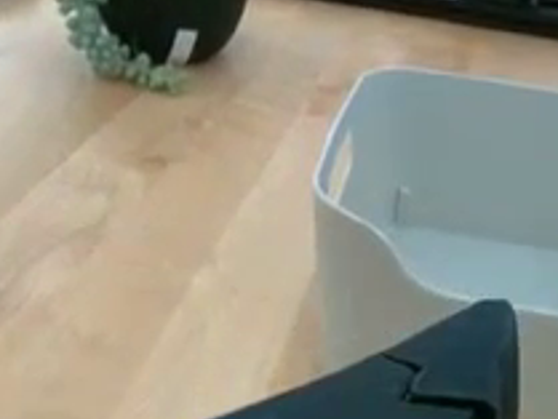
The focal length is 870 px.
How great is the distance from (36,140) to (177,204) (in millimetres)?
100

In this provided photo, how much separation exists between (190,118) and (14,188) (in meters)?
0.113

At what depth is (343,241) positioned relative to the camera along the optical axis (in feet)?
0.937

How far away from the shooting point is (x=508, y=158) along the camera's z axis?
1.278 feet

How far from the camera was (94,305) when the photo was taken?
36.8 cm

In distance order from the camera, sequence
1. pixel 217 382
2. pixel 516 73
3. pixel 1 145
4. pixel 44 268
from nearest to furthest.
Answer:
pixel 217 382, pixel 44 268, pixel 1 145, pixel 516 73

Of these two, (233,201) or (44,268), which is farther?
(233,201)

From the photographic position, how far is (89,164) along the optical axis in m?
0.469

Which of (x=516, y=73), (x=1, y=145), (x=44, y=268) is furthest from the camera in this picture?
(x=516, y=73)

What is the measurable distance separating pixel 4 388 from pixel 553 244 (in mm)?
241

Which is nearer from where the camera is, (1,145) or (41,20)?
(1,145)

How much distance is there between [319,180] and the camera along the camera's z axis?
295mm

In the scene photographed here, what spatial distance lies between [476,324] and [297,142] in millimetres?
419

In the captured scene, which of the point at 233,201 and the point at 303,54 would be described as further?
the point at 303,54

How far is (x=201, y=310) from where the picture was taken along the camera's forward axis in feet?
1.198

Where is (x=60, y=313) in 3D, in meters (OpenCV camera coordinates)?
(-0.083, 0.040, 0.362)

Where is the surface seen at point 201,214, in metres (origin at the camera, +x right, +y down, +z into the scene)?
(-0.035, 0.002, 0.429)

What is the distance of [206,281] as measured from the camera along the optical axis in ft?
1.258

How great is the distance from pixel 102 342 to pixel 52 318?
1.01 inches

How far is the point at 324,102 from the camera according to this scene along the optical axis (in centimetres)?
54.9

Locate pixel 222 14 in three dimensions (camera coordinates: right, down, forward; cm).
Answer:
(-3.4, -12.6, 57.2)

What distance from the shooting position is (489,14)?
70.2 cm

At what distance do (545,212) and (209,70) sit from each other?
271mm
